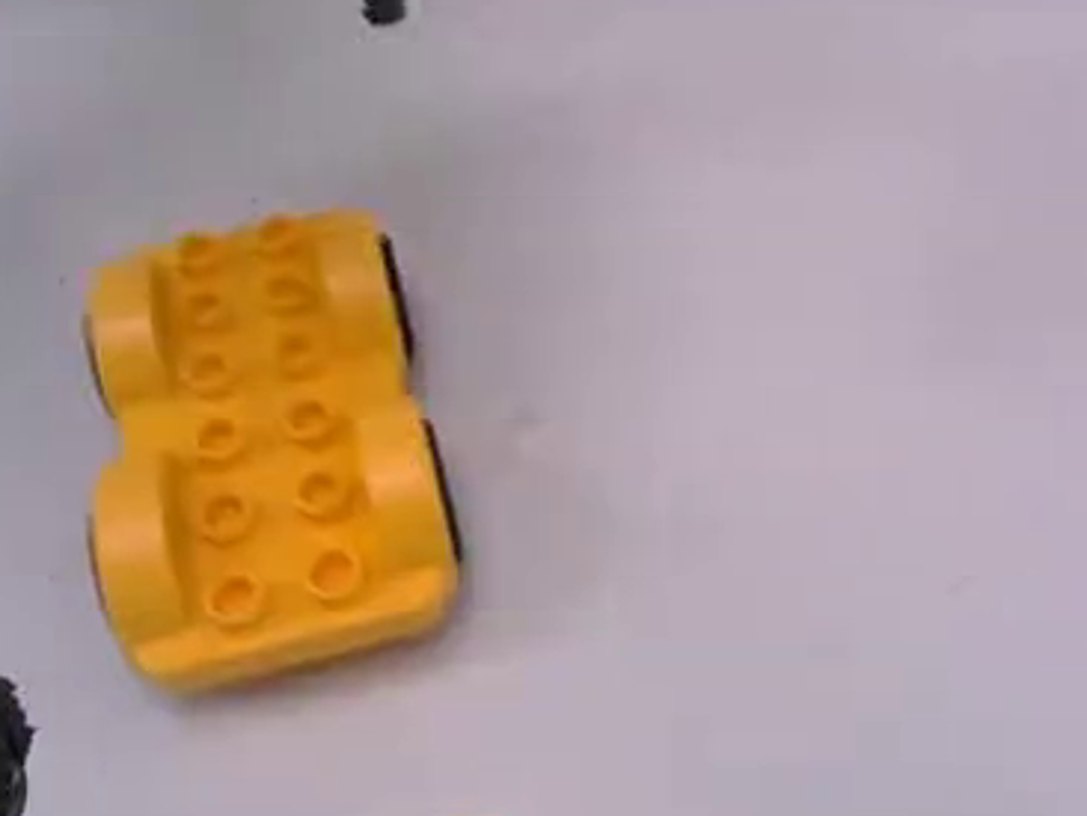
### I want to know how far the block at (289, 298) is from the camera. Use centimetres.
22.4

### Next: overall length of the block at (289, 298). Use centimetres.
5.7

